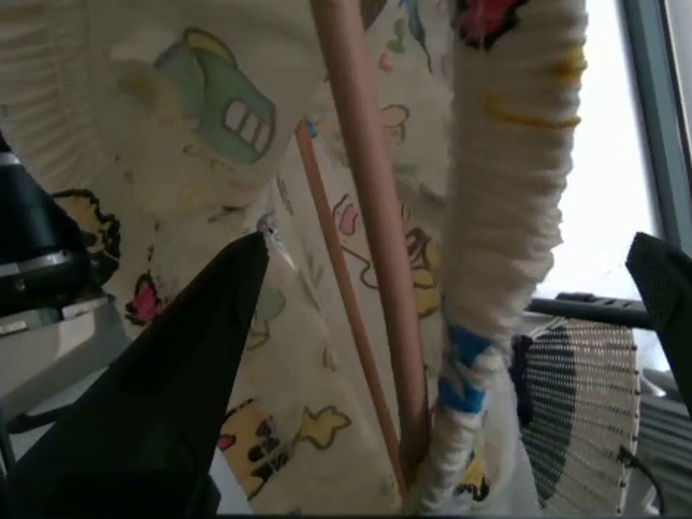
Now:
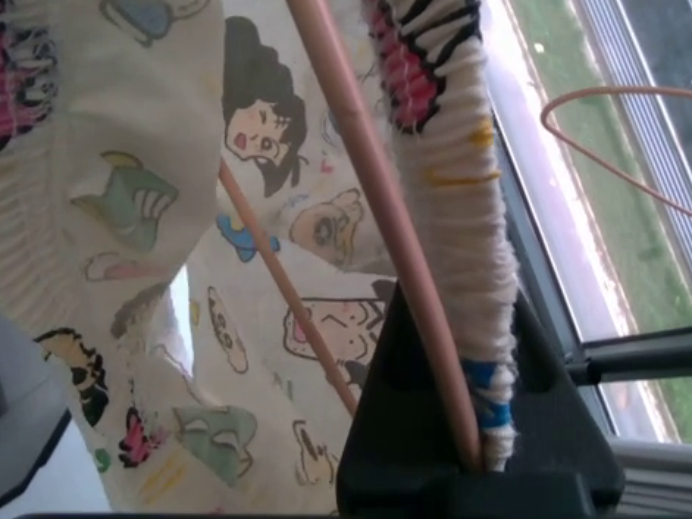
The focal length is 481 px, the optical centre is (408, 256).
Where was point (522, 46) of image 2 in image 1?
out of view
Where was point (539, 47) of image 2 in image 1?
out of view
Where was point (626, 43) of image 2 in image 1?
out of view
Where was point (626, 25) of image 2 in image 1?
out of view
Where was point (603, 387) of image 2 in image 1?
out of view
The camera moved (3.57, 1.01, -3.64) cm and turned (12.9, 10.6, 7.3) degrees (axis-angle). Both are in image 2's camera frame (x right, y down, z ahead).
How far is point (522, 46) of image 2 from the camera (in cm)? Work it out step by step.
Same point in image 1: out of view, so can't triangulate
Depth by eye ≈ 146.3 cm
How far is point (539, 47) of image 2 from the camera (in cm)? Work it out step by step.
Same point in image 1: out of view, so can't triangulate
Depth by eye ≈ 142.6 cm
